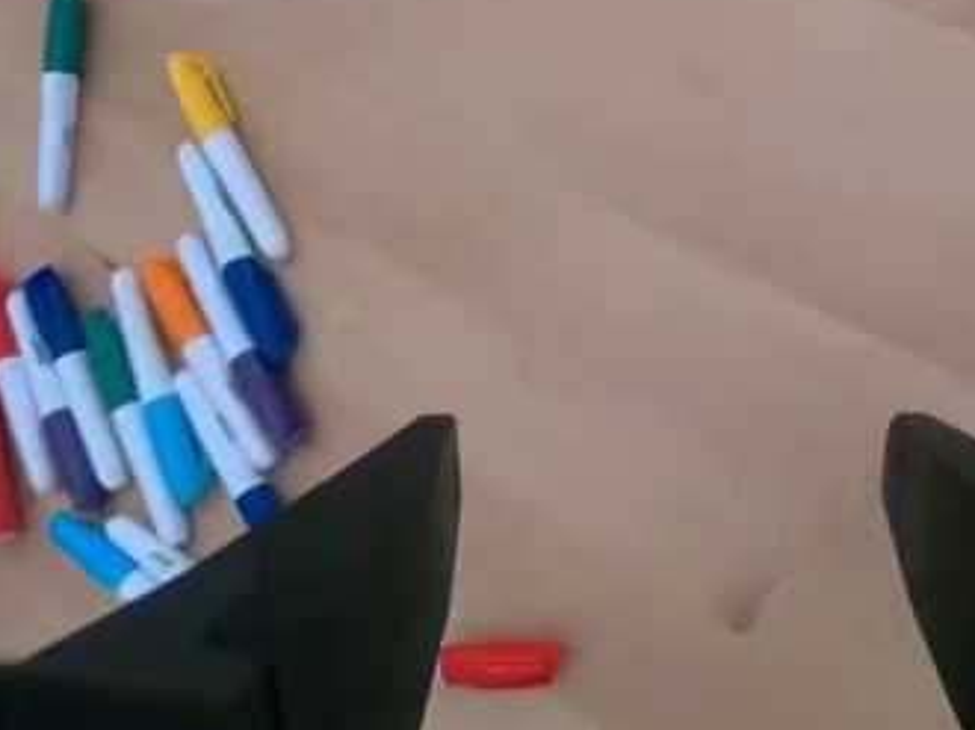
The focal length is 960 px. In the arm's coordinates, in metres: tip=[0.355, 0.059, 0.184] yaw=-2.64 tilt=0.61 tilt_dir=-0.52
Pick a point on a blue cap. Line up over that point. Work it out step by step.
Blue cap: pixel (51, 302)
Where the gripper would land: (854, 448)
Offset right in the picture ≈ -0.276 m
Offset up in the picture ≈ 0.051 m
Picture right, in the arm's axes = (cos(yaw), sin(yaw)) = (cos(-2.64), sin(-2.64)) = (-0.877, -0.481)
Picture up, in the arm's axes = (-sin(yaw), cos(yaw)) = (0.481, -0.877)
Move = offset right * picture right + offset up * picture up = -0.276 * (-0.877, -0.481) + 0.051 * (0.481, -0.877) = (0.267, 0.088) m
Target = tip + move = (0.355, 0.059) + (0.267, 0.088) = (0.622, 0.147) m
Length of the move = sqrt(0.267^2 + 0.088^2) = 0.281 m
Lined up before moving (within 0.02 m)? 0.281 >= 0.02, so no
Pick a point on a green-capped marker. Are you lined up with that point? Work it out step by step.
Green-capped marker: pixel (110, 367)
Where the gripper would land: (854, 448)
Offset right in the picture ≈ -0.250 m
Offset up in the picture ≈ 0.027 m
Picture right, in the arm's axes = (cos(yaw), sin(yaw)) = (cos(-2.64), sin(-2.64)) = (-0.877, -0.481)
Picture up, in the arm's axes = (-sin(yaw), cos(yaw)) = (0.481, -0.877)
Move = offset right * picture right + offset up * picture up = -0.250 * (-0.877, -0.481) + 0.027 * (0.481, -0.877) = (0.232, 0.097) m
Target = tip + move = (0.355, 0.059) + (0.232, 0.097) = (0.587, 0.156) m
Length of the move = sqrt(0.232^2 + 0.097^2) = 0.251 m
Lined up (within 0.02 m)? 0.251 >= 0.02, so no
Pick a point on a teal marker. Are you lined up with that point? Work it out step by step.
Teal marker: pixel (63, 51)
Where the gripper would land: (854, 448)
Offset right in the picture ≈ -0.279 m
Offset up in the picture ≈ 0.145 m
Picture right, in the arm's axes = (cos(yaw), sin(yaw)) = (cos(-2.64), sin(-2.64)) = (-0.877, -0.481)
Picture up, in the arm's axes = (-sin(yaw), cos(yaw)) = (0.481, -0.877)
Move = offset right * picture right + offset up * picture up = -0.279 * (-0.877, -0.481) + 0.145 * (0.481, -0.877) = (0.314, 0.007) m
Target = tip + move = (0.355, 0.059) + (0.314, 0.007) = (0.669, 0.066) m
Length of the move = sqrt(0.314^2 + 0.007^2) = 0.314 m
Lined up (within 0.02 m)? 0.314 >= 0.02, so no
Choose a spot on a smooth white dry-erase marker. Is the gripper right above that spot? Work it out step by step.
Smooth white dry-erase marker: pixel (208, 107)
Where the gripper would land: (854, 448)
Offset right in the picture ≈ -0.215 m
Offset up in the picture ≈ 0.118 m
Picture right, in the arm's axes = (cos(yaw), sin(yaw)) = (cos(-2.64), sin(-2.64)) = (-0.877, -0.481)
Picture up, in the arm's axes = (-sin(yaw), cos(yaw)) = (0.481, -0.877)
Move = offset right * picture right + offset up * picture up = -0.215 * (-0.877, -0.481) + 0.118 * (0.481, -0.877) = (0.245, 0.000) m
Target = tip + move = (0.355, 0.059) + (0.245, 0.000) = (0.600, 0.059) m
Length of the move = sqrt(0.245^2 + 0.000^2) = 0.245 m
Lined up (within 0.02 m)? 0.245 >= 0.02, so no
